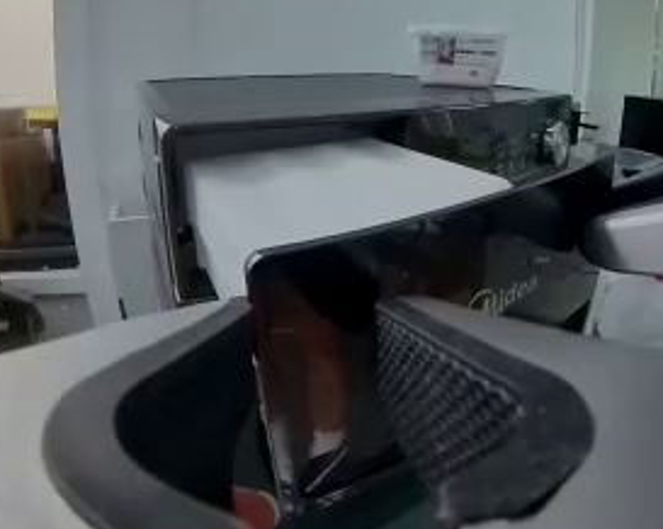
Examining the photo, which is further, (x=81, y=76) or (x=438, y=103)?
(x=81, y=76)

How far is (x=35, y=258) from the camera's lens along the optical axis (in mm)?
1263

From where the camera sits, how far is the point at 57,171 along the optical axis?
132.3cm

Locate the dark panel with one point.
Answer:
(319, 365)

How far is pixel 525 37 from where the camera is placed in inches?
51.59

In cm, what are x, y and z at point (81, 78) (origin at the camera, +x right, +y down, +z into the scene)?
(-65.2, -43.0, 73.6)

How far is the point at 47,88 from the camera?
947 millimetres

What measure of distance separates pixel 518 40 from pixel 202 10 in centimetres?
133.9

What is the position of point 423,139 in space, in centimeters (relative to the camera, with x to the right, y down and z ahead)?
(8.4, -10.8, 31.0)

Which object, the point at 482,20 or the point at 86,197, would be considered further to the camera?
the point at 482,20

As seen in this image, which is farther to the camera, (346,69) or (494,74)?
(346,69)

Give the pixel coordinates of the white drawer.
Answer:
[314,190]

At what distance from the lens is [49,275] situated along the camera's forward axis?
1245 mm

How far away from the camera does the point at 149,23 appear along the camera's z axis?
74.5 cm

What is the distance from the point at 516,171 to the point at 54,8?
1064 millimetres

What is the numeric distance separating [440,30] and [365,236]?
53.6 cm

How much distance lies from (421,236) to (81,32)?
3.352 feet

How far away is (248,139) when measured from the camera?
0.25 m

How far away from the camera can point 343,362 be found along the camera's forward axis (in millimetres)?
121
